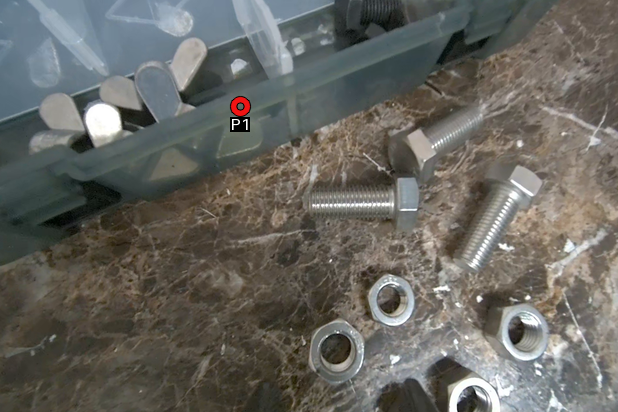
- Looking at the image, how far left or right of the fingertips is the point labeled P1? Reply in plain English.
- Approximately 1.4 inches left.
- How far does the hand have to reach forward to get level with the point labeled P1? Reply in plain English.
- I'd say 1.9 inches.
